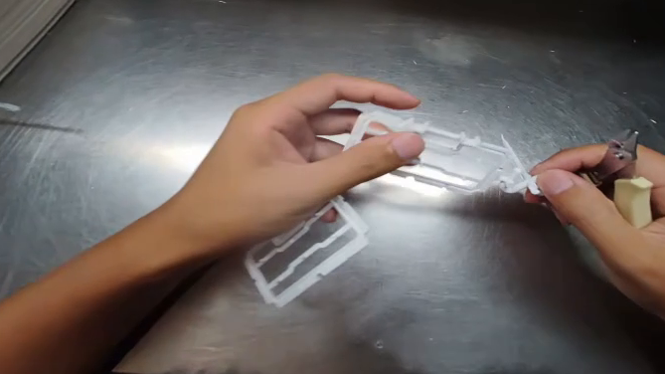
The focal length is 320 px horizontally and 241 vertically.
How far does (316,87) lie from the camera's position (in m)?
0.15

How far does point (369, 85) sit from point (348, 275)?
18.7 cm

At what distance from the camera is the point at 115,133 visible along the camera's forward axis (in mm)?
294

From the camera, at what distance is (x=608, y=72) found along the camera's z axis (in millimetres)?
275

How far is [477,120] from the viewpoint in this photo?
0.27 meters

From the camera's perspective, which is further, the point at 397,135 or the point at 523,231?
the point at 523,231

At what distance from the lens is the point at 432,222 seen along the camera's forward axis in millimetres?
264

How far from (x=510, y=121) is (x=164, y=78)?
13.08 inches

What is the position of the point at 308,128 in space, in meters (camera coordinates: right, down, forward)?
(-0.013, -0.044, 0.176)

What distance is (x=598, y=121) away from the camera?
26.8 cm

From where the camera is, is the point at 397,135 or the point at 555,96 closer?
the point at 397,135

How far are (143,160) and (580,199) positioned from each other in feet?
1.03

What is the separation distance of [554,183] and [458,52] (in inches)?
8.86

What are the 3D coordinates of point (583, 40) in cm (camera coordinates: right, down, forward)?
(28.3, -21.4, 28.0)

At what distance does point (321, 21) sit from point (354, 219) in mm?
283

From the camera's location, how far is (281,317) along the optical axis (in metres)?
0.26

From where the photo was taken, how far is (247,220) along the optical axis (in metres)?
0.15

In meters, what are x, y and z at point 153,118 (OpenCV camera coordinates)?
(-0.155, -0.082, 0.294)

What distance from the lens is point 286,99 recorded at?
0.15 meters

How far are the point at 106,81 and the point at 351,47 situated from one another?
229 mm
